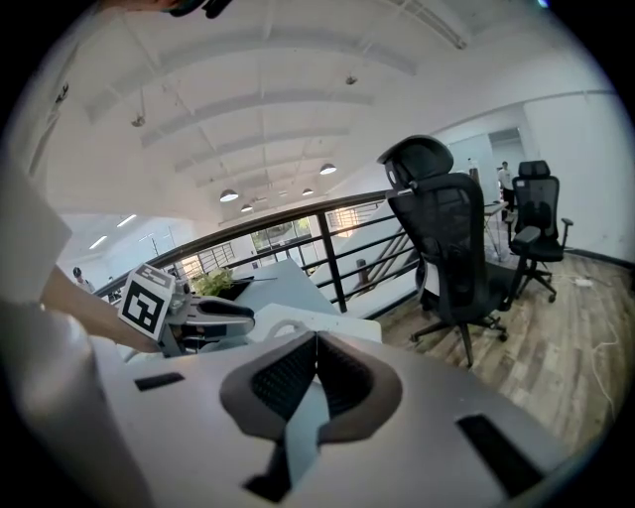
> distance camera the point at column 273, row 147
About 155.6 in.
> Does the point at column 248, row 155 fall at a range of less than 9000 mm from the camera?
yes
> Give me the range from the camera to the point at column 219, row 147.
I'd estimate 123.4 in.
